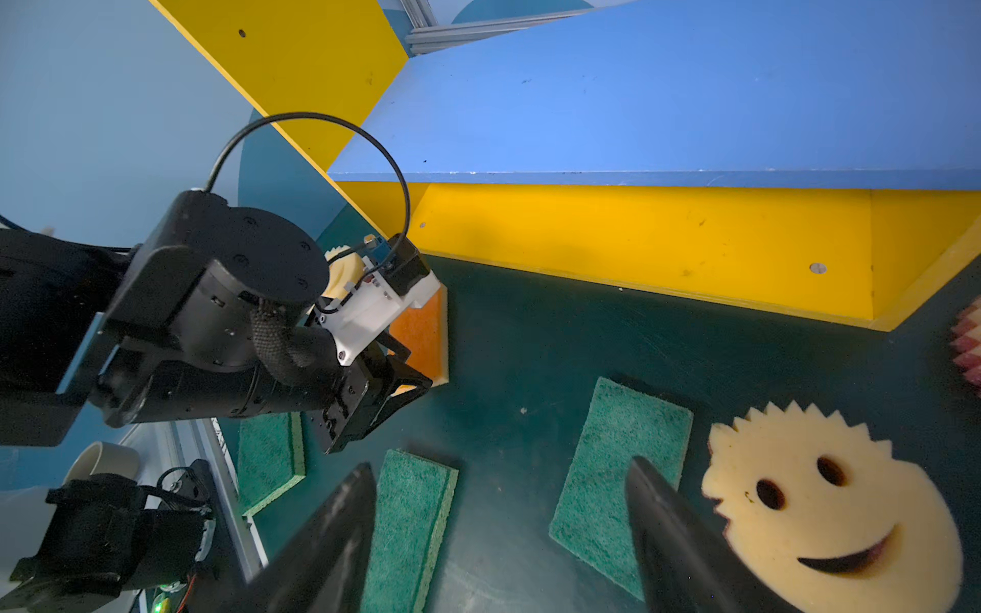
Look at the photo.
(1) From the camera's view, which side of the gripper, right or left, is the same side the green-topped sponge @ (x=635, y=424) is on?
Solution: right
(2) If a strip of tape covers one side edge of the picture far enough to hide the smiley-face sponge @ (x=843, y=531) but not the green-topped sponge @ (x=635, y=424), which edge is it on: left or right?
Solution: right
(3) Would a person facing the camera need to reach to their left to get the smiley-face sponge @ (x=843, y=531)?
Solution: yes
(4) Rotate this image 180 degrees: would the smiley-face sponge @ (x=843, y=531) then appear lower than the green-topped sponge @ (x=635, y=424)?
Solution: no
